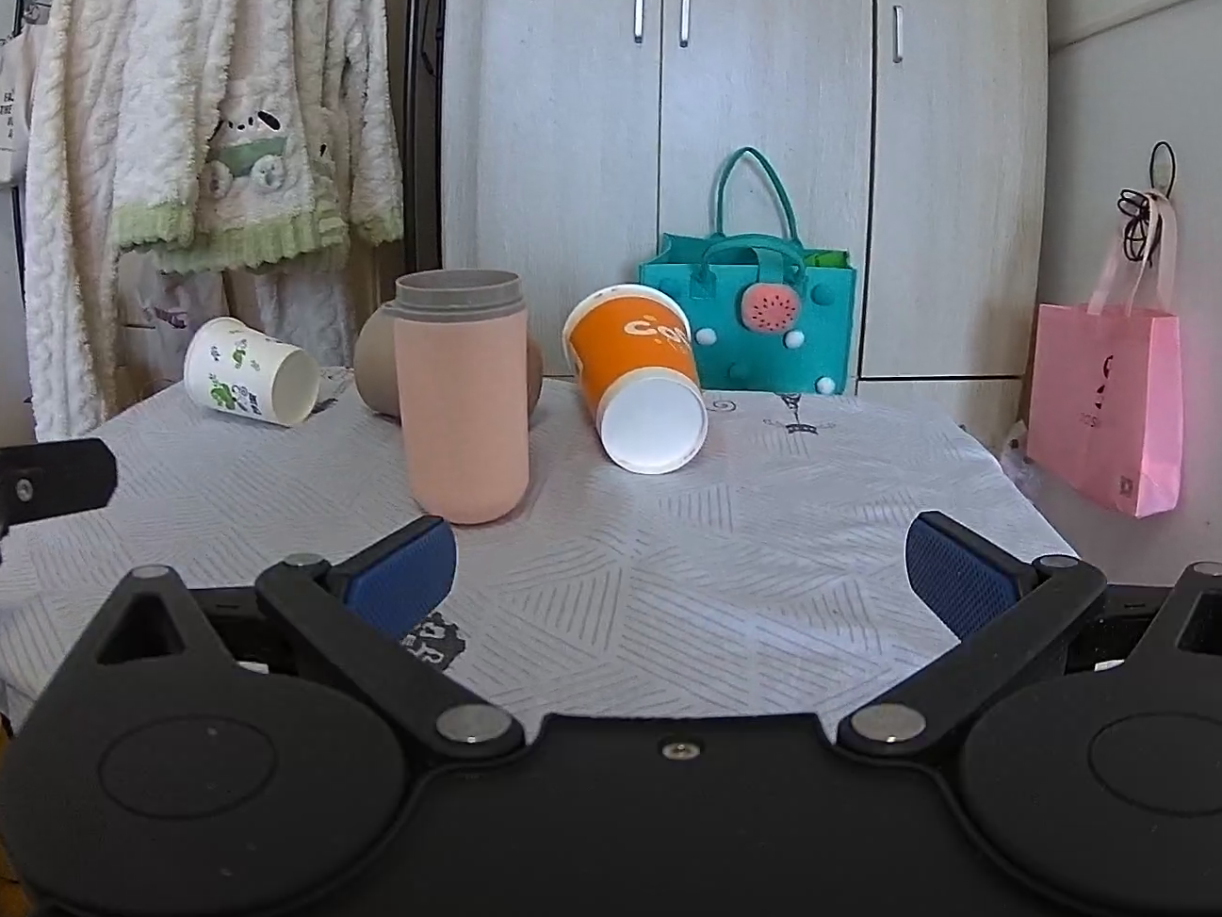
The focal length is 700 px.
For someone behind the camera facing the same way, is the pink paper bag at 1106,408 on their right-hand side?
yes
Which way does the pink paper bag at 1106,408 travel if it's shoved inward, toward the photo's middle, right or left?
left
